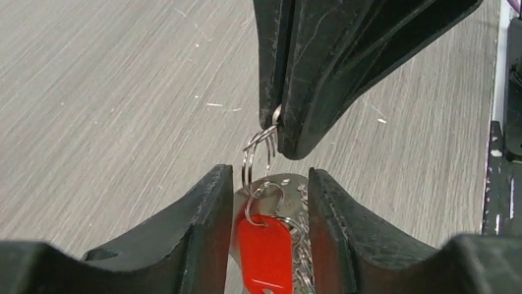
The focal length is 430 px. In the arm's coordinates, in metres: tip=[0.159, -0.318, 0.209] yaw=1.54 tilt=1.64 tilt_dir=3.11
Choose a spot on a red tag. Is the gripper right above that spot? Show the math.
Red tag: at (264, 258)
Where the gripper would land: (273, 196)
Gap right in the image ≈ -0.007 m
Gap up in the image ≈ -0.013 m
Image right, in the arm's axes = (cos(yaw), sin(yaw)) = (cos(1.54), sin(1.54)) = (0.031, 1.000)
Image up, in the arm's axes = (-sin(yaw), cos(yaw)) = (-1.000, 0.031)
Move = gap right · image right + gap up · image up = -0.007 · (0.031, 1.000) + (-0.013) · (-1.000, 0.031) = (0.013, -0.007) m
Target = tip + move = (0.159, -0.318) + (0.013, -0.007) = (0.172, -0.325) m
Length of the move = √(0.013² + (-0.007)²) = 0.015 m
Lined up (within 0.02 m)? 0.015 < 0.02, so yes
